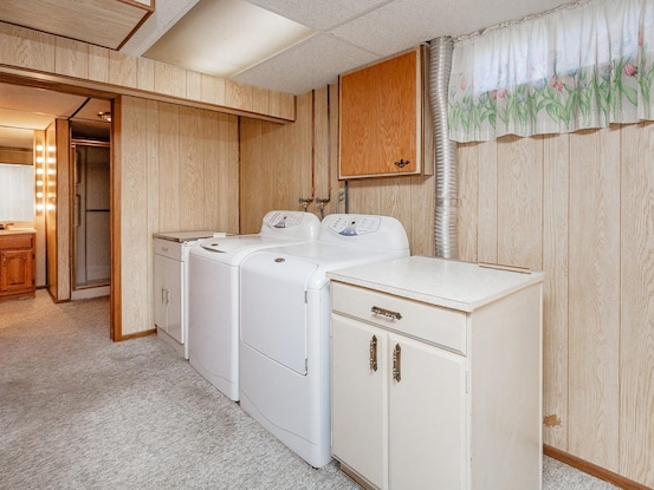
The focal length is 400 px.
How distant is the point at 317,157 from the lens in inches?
128

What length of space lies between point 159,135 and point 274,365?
8.36ft

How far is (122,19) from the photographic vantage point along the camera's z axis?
2.06 meters

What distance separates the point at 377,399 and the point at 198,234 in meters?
2.44

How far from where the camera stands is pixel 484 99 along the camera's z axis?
7.01 feet

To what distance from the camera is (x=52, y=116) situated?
4529 mm

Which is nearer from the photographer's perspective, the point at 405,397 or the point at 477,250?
the point at 405,397

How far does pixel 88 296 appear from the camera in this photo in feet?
16.8

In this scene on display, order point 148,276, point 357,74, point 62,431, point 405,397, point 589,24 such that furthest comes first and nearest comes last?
point 148,276, point 357,74, point 62,431, point 589,24, point 405,397

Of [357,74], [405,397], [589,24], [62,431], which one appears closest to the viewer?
[405,397]

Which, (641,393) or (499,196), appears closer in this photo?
(641,393)

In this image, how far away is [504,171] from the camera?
2117 mm

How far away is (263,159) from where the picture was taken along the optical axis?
3.86m

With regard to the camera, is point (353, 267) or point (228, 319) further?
point (228, 319)

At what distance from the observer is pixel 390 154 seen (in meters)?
2.51

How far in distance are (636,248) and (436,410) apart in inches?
44.4

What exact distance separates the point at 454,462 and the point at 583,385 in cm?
93

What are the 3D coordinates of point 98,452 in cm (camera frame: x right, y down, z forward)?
(-114, 104, 194)

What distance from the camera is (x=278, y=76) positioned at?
2.94 meters

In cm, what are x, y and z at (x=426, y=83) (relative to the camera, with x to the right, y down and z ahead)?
(59, -96, 237)

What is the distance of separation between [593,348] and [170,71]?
301 cm

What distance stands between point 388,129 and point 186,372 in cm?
222

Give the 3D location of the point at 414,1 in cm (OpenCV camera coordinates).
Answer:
(41, -114, 187)
